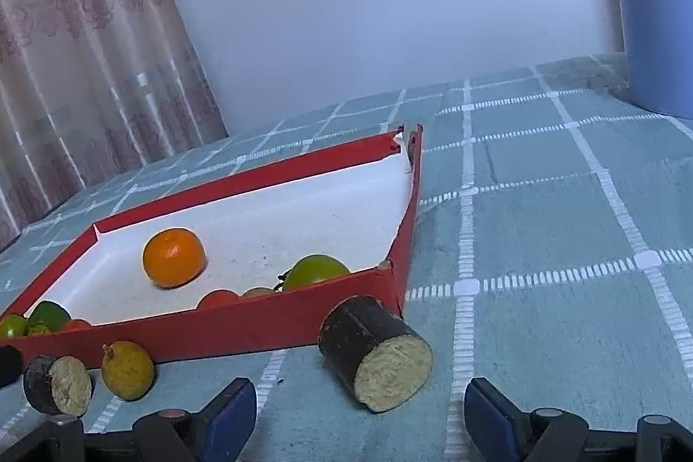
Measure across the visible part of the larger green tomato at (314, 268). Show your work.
True size ≈ 2.7 cm
Edge pixels: (285, 277), (340, 262)
Size in pixels = √((340 − 285)² + (277 − 262)²) = 57 px
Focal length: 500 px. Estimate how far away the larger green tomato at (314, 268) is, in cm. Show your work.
Distance = focal length × true size ÷ size in pixels = 500 × 2.7 ÷ 57 = 23.7 cm
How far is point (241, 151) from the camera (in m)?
0.615
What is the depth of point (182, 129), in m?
1.392
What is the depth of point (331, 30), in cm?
113.3
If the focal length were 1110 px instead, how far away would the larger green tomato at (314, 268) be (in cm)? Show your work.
Distance = focal length × true size ÷ size in pixels = 1110 × 2.7 ÷ 57 = 52.6 cm
